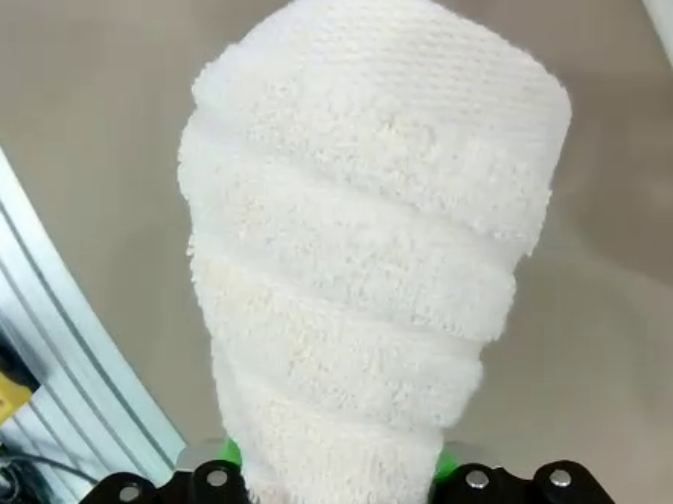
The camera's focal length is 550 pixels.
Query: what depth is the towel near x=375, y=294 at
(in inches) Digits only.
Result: 3.6
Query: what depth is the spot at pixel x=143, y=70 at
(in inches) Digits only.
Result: 9.3
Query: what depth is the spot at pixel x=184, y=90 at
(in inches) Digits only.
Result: 9.4
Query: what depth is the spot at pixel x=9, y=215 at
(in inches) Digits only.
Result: 15.6
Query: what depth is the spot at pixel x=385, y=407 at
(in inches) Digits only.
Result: 3.7
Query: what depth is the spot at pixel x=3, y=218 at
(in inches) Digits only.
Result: 15.6
